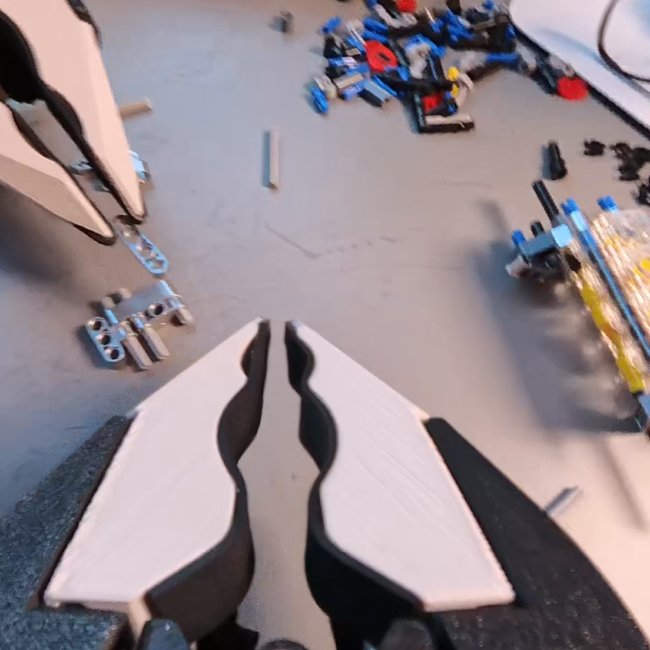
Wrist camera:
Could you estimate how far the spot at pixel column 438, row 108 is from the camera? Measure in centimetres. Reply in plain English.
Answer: I'd estimate 27.1 centimeters.
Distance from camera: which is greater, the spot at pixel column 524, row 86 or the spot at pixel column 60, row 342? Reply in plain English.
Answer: Farther: the spot at pixel column 524, row 86
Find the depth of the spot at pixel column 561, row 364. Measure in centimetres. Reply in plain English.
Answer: Roughly 20.4 centimeters from the viewpoint.
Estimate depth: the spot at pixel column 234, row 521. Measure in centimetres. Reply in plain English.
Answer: 7.0 centimeters.
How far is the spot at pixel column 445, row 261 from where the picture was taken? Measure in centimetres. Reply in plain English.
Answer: The depth is 22.7 centimeters.
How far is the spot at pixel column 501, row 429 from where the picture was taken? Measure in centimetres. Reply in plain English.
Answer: About 18.7 centimeters from the camera.
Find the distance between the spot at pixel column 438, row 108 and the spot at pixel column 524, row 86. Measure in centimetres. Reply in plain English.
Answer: About 6.0 centimeters apart.
